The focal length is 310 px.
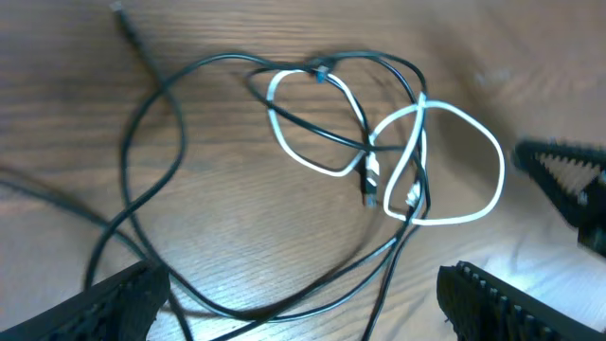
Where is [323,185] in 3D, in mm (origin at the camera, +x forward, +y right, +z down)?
(289, 17, 13)

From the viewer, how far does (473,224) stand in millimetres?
376

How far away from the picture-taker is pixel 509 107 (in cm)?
44.4

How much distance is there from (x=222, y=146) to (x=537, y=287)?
1.493 feet

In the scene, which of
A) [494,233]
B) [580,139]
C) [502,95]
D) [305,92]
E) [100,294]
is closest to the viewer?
[100,294]

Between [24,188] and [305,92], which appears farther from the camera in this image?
[305,92]

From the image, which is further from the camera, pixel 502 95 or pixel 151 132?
pixel 502 95

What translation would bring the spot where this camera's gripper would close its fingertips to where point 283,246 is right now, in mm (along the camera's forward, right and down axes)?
(169, -18, 31)

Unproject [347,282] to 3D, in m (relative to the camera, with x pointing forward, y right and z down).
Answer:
(0.287, 0.039, 0.104)

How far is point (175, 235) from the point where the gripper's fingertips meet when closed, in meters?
0.164

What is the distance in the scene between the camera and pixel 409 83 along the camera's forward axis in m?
0.358

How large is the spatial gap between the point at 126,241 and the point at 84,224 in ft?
0.092

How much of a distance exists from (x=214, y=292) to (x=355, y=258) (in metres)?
0.132

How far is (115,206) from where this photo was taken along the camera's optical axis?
0.214m

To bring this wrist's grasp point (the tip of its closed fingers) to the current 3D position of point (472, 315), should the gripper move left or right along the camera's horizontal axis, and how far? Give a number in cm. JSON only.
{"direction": "right", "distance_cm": 4.4}

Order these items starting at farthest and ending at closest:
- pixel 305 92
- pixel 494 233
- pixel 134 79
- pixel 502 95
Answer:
pixel 502 95, pixel 494 233, pixel 305 92, pixel 134 79

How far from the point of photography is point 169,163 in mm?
233

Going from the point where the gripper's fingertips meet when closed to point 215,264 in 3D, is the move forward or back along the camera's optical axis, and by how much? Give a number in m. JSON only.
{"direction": "forward", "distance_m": 0.142}

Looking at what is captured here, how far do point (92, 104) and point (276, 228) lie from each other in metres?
0.165

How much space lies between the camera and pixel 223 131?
25.4cm

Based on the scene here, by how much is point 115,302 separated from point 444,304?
3.55 inches

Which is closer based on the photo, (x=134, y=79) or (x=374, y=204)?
(x=134, y=79)

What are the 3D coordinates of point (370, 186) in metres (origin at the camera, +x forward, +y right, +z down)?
(0.304, 0.064, 0.015)

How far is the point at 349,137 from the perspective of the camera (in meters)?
0.310

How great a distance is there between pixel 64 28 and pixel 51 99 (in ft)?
0.173

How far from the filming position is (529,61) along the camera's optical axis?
486 millimetres

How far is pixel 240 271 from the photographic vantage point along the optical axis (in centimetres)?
24.5
